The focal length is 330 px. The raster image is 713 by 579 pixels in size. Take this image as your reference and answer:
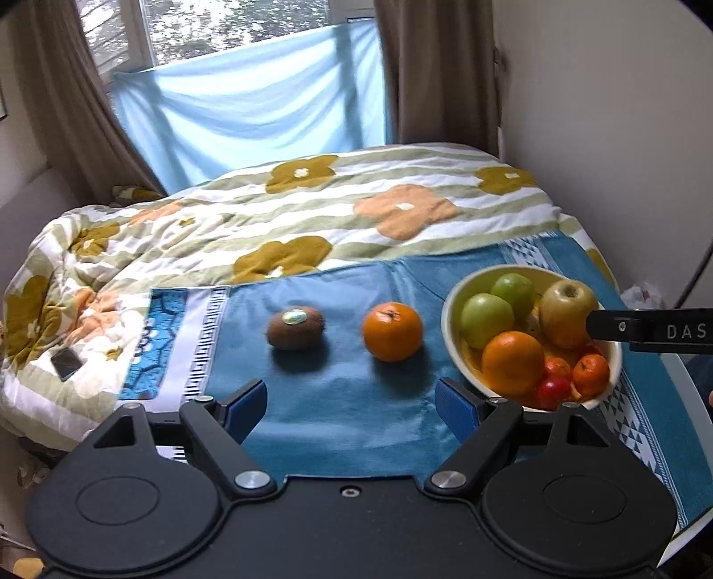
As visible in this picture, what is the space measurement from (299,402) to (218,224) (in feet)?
2.87

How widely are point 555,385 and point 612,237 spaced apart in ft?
2.98

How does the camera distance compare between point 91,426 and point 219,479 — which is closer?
point 219,479

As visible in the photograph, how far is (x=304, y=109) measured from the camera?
1387 millimetres

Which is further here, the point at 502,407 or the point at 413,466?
the point at 413,466

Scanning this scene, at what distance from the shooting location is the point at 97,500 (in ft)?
0.14

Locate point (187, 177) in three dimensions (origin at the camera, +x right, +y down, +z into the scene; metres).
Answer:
(-0.858, -0.693, 1.502)

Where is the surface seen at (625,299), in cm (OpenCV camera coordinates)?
(76.5, -2.8, 69.3)

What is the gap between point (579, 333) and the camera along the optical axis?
280 mm

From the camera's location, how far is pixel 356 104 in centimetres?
140.0

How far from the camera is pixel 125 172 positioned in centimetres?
133.8

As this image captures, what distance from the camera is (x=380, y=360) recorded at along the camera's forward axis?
1.120 ft

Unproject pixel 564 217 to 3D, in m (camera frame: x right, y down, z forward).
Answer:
(0.607, -0.261, 0.777)

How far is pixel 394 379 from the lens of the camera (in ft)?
1.06

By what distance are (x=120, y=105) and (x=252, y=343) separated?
167.7 centimetres

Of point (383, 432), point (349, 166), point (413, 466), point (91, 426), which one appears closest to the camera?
point (413, 466)

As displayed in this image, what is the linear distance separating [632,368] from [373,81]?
1.58 meters

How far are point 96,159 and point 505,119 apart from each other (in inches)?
79.99

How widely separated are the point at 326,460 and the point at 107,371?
2.122 ft

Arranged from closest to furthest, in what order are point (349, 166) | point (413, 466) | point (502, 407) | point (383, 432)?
point (502, 407), point (413, 466), point (383, 432), point (349, 166)

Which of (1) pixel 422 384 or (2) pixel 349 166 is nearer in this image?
(1) pixel 422 384

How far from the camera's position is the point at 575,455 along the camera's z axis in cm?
6.2

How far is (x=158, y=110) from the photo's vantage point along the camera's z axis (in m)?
1.23
